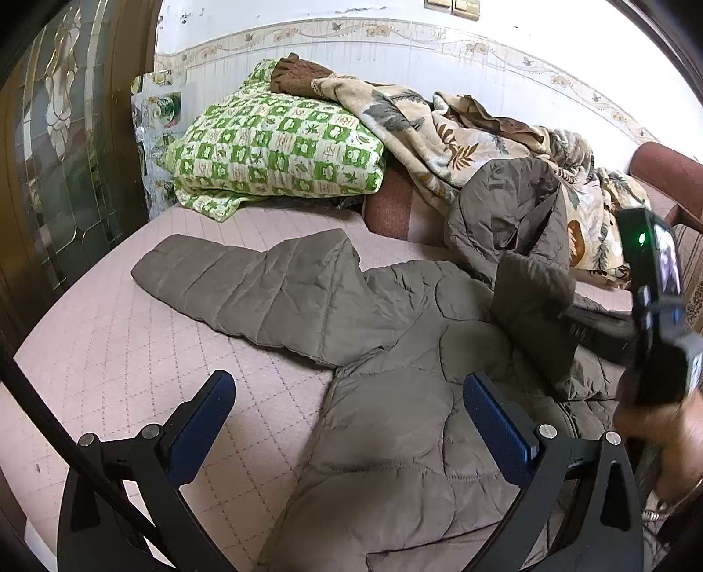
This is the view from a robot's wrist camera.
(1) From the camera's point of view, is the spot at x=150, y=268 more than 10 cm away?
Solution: yes
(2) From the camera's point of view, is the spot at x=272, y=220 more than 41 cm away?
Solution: yes
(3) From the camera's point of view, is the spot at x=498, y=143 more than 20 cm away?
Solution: yes
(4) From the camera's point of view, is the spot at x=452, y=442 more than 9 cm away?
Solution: yes
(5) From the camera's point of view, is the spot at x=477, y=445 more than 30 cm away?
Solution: no
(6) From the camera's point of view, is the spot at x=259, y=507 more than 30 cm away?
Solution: no
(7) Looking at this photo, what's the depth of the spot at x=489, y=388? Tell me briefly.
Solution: 8.8 cm.
